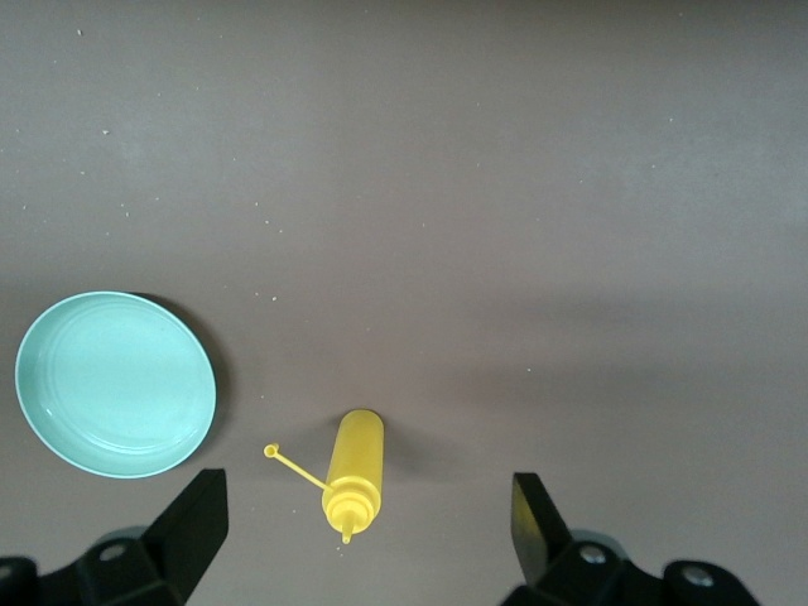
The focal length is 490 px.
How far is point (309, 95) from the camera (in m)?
0.460
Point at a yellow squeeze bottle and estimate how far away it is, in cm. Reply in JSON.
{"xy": [351, 489], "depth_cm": 38.4}
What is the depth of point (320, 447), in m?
0.531
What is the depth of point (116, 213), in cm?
47.9
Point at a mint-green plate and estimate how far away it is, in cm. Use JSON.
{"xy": [116, 385], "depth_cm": 50.8}
